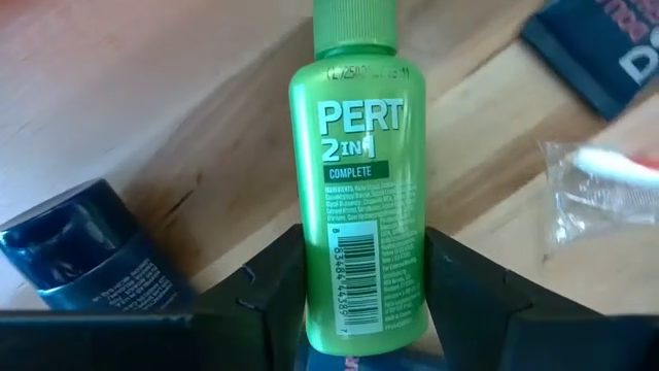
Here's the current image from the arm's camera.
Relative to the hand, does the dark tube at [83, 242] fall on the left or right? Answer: left
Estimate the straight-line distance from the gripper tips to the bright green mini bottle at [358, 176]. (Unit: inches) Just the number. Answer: 1.5
